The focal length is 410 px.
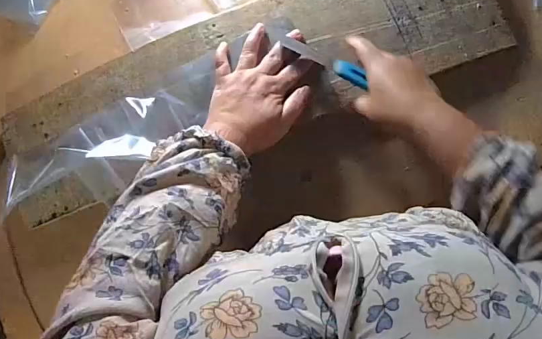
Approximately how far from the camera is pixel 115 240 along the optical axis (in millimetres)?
302

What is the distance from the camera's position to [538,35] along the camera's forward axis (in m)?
0.477

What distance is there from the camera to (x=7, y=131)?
0.487 m

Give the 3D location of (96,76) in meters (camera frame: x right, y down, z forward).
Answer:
(-0.222, -0.117, 0.481)

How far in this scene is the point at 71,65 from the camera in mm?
504

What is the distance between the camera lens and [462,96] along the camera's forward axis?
50.5 cm

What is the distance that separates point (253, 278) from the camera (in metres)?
0.243

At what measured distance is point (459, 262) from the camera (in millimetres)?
223

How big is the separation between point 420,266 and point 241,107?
263mm

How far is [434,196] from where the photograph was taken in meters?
0.470

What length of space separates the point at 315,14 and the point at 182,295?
0.358 metres

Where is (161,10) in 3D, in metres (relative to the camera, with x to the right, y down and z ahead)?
(-0.147, -0.212, 0.511)

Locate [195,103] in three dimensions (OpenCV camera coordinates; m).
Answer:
(-0.086, -0.075, 0.462)

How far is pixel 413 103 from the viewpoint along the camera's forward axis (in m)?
0.373
